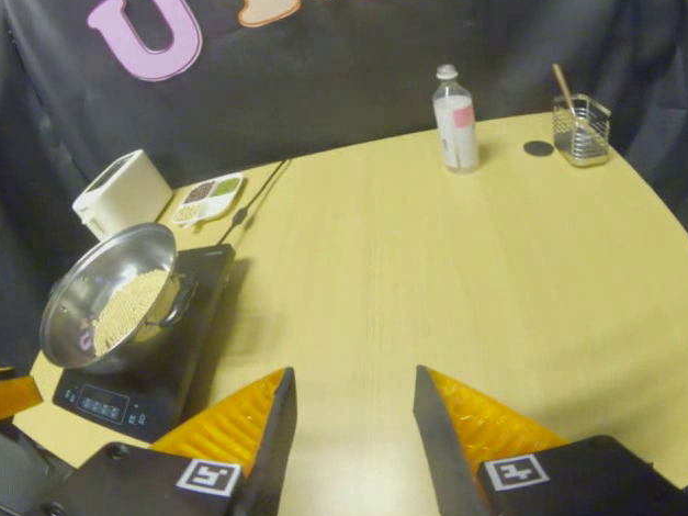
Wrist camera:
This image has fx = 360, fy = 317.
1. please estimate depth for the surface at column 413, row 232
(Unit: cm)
47.5 centimeters from the camera.
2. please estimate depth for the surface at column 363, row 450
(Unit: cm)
28.6 centimeters from the camera.
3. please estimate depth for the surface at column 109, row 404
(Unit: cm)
34.8 centimeters from the camera.
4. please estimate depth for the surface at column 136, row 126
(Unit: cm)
69.0 centimeters from the camera.
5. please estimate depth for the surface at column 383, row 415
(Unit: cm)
30.7 centimeters from the camera.
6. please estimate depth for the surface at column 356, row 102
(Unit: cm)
63.7 centimeters from the camera.
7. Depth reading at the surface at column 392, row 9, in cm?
It's 46.5 centimeters away.
